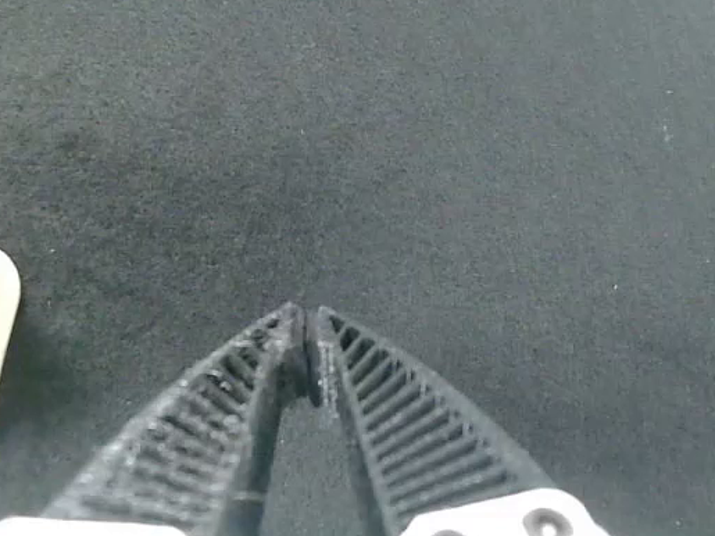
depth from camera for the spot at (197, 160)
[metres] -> 0.228 m
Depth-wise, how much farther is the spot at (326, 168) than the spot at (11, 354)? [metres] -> 0.049 m
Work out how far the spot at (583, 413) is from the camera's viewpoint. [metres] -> 0.221 m
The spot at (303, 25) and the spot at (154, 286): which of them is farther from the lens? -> the spot at (303, 25)
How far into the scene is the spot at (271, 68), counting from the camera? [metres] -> 0.252 m
